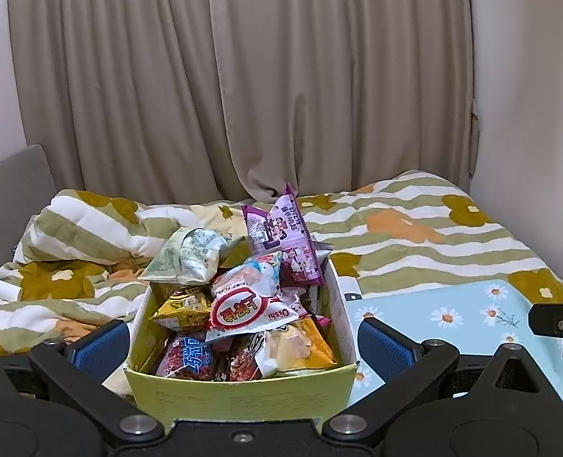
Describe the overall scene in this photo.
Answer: A box filled with colorful snack packets sits in front of a bed with striped, flower-patterned bedding. Long closed curtains hang behind the bed, and a light blue surface with daisies is on the right. Dark gripper jaws with blue pads frame the bottom of the view.
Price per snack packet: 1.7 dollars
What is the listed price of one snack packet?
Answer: One snack packet is listed at 1.7 dollars.
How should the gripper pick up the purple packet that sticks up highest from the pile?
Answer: Pinch it gently near its upper edge and lift it slowly so the packet isn't crushed or torn.
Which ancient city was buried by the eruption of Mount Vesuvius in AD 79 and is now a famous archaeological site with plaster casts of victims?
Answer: The city was Pompeii.
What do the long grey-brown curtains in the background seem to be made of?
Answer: Woven fabric
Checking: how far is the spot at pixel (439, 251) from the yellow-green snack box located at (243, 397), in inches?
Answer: 38.2in
